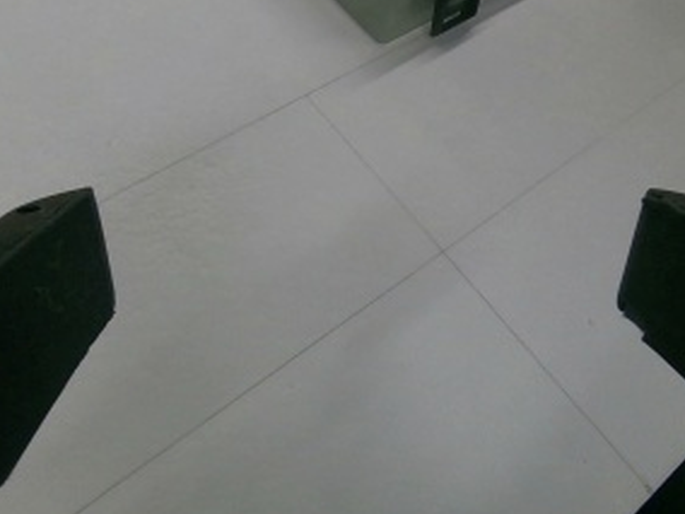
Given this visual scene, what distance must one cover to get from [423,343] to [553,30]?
18.1 centimetres

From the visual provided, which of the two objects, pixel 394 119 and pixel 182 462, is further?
pixel 394 119

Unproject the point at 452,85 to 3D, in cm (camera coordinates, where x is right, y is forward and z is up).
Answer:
(5.1, 24.2, 7.9)

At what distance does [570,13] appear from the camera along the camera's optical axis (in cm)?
26.9

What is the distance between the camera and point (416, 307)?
0.195 meters

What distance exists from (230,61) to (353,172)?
0.080 meters

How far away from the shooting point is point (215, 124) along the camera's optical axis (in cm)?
22.0

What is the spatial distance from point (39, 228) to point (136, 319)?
4.65 inches

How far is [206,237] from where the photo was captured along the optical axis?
0.197 meters

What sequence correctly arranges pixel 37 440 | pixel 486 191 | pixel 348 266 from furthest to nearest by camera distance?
pixel 486 191 > pixel 348 266 > pixel 37 440

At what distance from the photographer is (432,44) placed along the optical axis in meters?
0.251

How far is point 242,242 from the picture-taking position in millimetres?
198

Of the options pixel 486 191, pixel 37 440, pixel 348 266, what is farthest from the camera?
pixel 486 191

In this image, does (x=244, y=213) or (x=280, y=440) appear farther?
(x=244, y=213)

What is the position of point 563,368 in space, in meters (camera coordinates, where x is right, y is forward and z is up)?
(0.080, 0.191, -0.040)

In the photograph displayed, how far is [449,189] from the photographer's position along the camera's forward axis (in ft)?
0.715

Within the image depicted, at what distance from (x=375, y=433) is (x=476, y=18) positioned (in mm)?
206

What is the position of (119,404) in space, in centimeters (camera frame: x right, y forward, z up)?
(-7.3, 16.9, -4.8)

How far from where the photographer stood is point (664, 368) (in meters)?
0.196

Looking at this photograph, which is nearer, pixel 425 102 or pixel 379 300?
pixel 379 300

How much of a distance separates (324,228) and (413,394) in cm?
7.1

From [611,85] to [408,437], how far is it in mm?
194

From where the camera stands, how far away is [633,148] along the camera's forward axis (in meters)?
0.237
